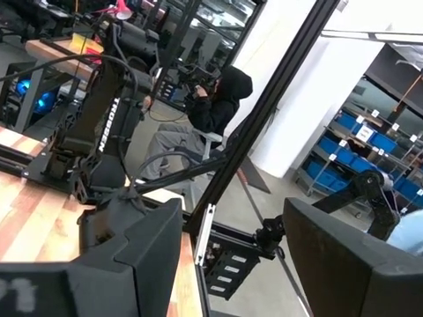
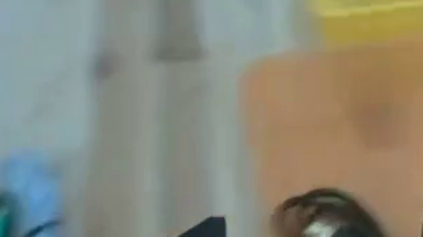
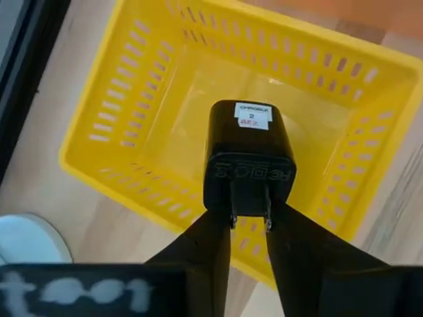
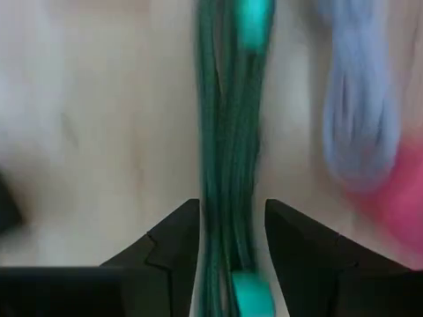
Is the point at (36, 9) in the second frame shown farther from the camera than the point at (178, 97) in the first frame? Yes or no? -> no
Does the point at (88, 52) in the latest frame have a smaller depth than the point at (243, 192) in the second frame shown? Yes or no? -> yes
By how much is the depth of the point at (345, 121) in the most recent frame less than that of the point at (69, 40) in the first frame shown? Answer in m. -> 2.07 meters
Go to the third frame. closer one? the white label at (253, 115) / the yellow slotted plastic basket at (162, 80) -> the white label
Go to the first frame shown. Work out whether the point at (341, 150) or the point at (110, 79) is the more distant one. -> the point at (341, 150)
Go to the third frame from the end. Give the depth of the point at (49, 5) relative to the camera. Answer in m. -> approx. 0.38 meters
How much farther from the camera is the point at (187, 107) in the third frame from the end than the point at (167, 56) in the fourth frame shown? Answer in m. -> 0.20 meters
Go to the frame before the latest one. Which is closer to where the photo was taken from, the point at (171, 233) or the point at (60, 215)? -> the point at (171, 233)
